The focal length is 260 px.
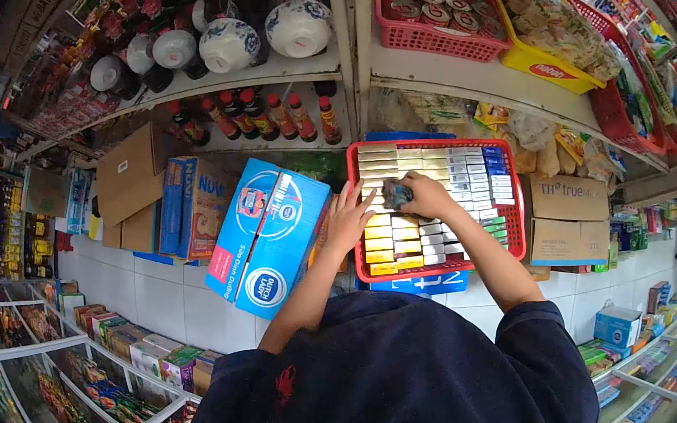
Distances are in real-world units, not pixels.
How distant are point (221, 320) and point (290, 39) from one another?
139.9 cm

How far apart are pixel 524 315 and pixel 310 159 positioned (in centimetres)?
75.7

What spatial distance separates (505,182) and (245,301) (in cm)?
73.2

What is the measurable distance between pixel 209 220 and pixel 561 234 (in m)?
1.159

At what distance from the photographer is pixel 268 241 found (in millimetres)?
681

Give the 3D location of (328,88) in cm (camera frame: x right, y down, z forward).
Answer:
(-3.4, -40.6, 79.0)

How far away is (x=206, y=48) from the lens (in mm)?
324

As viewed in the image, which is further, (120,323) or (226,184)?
(120,323)

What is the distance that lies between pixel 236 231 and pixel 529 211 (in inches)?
36.60

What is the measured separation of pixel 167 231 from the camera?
0.637 metres

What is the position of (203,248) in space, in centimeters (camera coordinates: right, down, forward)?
(-39.3, 10.5, 68.2)

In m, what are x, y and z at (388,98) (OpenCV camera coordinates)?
(0.146, -0.334, 0.712)

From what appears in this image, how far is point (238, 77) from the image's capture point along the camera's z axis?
44.4 centimetres

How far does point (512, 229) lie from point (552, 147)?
0.445 meters

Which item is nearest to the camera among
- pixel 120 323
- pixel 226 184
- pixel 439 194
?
pixel 439 194

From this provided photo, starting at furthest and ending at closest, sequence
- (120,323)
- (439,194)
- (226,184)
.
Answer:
(120,323)
(226,184)
(439,194)

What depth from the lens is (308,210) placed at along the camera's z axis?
2.289 feet

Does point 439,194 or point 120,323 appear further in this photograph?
point 120,323

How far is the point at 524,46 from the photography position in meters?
0.303

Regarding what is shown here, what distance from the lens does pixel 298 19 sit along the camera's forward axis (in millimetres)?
299

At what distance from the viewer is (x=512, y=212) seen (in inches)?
20.71

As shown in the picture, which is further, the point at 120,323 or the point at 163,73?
the point at 120,323

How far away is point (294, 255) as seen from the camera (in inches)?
27.17
